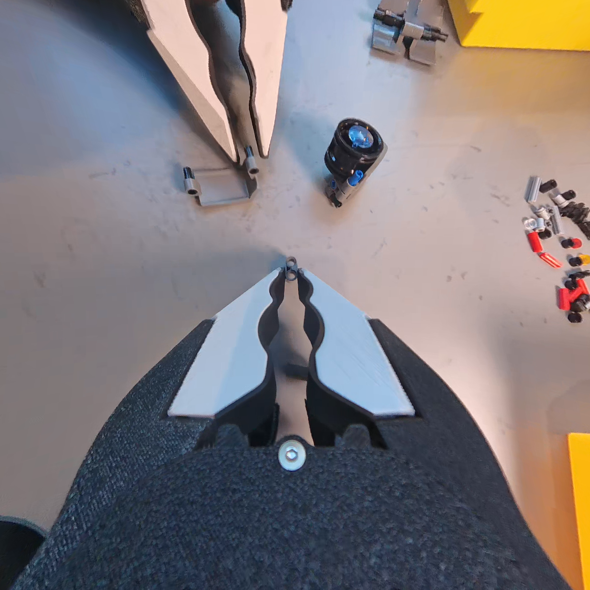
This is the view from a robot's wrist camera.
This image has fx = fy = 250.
the point at [288, 37] camera range ... 19.3 cm
nearer of the point at [148, 316] and the point at [163, 537] ... the point at [163, 537]
shallower of the point at [308, 387] and the point at [447, 212] ... the point at [308, 387]
true distance the point at [130, 54] to the point at [447, 212] ... 25.2 cm
viewer distance to the point at [481, 352] ... 17.1 cm
range the point at [308, 387] to the point at [481, 352] ... 15.6 cm
